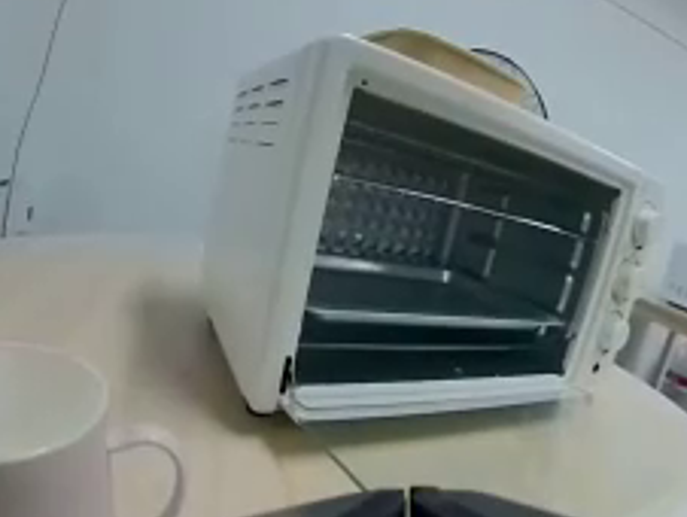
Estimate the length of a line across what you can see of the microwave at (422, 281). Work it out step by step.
Real size ≈ 25.4 cm
Edges: (399, 415), (458, 80)
Apparent size = √((458 − 399)² + (415 − 80)²) = 340 px
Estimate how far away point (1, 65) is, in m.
1.080
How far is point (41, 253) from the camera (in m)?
0.554
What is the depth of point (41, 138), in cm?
136.2
